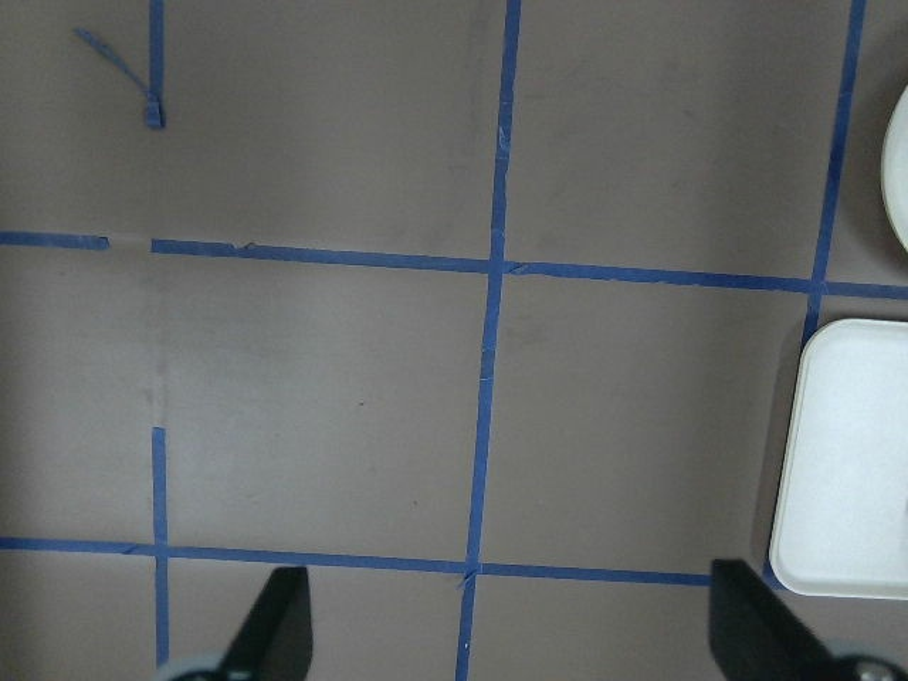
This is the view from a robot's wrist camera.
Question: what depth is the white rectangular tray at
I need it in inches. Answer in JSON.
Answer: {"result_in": 20.5}

